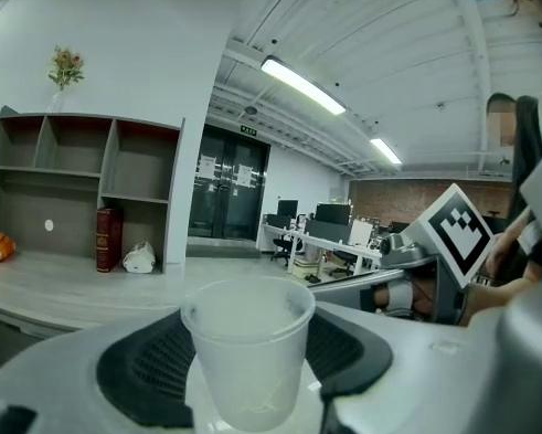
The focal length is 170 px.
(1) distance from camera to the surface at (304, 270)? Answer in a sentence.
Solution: The distance between the camera and the surface at (304, 270) comes out to 2.93 m.
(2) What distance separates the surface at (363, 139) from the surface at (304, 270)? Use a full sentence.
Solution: The surface at (363, 139) and the surface at (304, 270) sit about 2.97 m from each other.
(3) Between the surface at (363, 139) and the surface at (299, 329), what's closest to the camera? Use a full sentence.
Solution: From the camera's viewpoint, the closer of the surface at (363, 139) and the surface at (299, 329) is the surface at (299, 329).
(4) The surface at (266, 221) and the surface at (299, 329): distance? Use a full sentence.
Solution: Between the surface at (266, 221) and the surface at (299, 329), the distance is 3.84 m.
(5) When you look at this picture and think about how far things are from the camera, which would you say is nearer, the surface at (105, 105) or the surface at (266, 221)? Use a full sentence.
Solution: In the comparison between the surface at (105, 105) and the surface at (266, 221), the closer to the camera is the surface at (105, 105).
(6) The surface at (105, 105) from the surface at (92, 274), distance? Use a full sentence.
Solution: Between the surface at (105, 105) and the surface at (92, 274), the distance is 0.71 m.
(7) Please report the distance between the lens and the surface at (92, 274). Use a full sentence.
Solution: The estimated depth of the surface at (92, 274) from the camera is 0.34 m.
